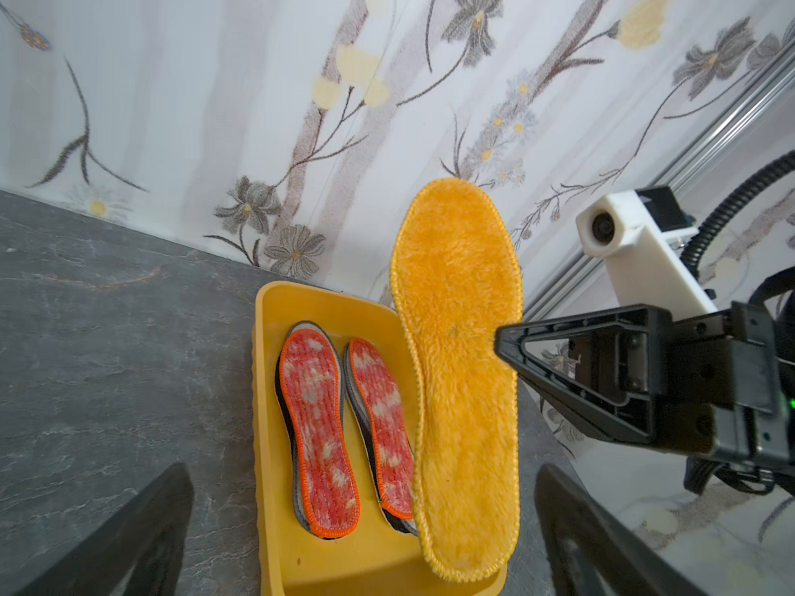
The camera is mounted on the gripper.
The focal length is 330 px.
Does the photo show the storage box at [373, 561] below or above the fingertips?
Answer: below
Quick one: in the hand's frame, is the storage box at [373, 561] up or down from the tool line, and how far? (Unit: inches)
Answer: down: 10.8 inches
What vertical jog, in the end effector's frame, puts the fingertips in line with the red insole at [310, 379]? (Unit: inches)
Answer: down: 7.0 inches
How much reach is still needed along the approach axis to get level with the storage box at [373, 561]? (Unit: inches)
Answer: ~4.5 inches
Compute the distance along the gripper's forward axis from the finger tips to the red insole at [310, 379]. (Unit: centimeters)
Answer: ~25.1 centimeters
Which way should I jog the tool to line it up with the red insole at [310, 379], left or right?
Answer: left
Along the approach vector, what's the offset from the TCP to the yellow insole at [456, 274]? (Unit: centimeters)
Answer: ~12.3 centimeters
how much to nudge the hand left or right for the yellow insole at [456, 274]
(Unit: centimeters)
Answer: right: 5.4 centimeters
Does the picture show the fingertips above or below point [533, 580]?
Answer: above
